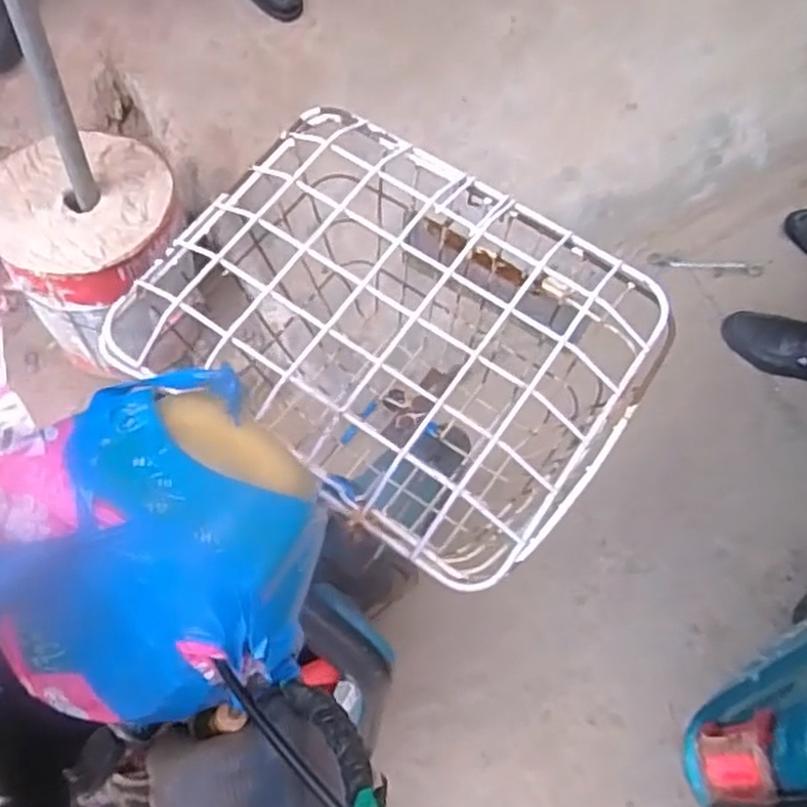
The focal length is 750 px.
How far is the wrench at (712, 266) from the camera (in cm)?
152.4
